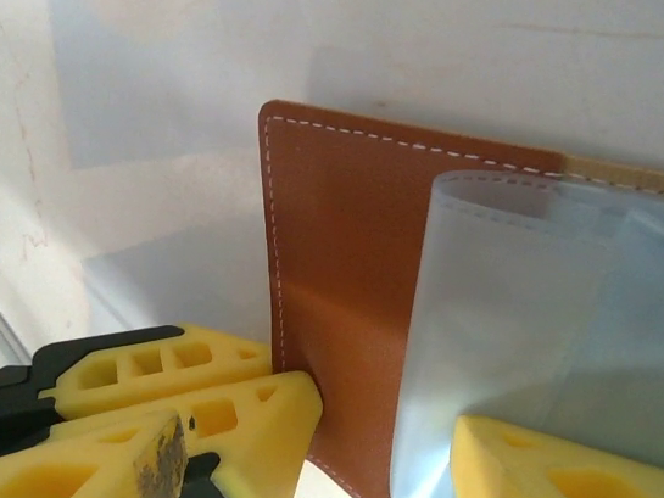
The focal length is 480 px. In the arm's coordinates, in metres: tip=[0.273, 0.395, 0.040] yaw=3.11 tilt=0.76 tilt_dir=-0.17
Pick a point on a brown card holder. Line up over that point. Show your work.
Brown card holder: at (347, 178)
Going straight down, the gripper lands at: (382, 387)
Error right in the image: about -0.008 m
Error up in the image: about 0.048 m
Image right, in the arm's axes = (cos(yaw), sin(yaw)) = (cos(3.11), sin(3.11)) = (-1.000, 0.032)
Image up, in the arm's axes = (-sin(yaw), cos(yaw)) = (-0.032, -1.000)
Move = error right * image right + error up * image up = -0.008 * (-1.000, 0.032) + 0.048 * (-0.032, -1.000) = (0.006, -0.048) m
New position = tip + move = (0.273, 0.395) + (0.006, -0.048) = (0.279, 0.347) m
Length of the move = sqrt(0.006^2 + (-0.048)^2) = 0.048 m
Already lined up (within 0.02 m)? 0.048 >= 0.02, so no
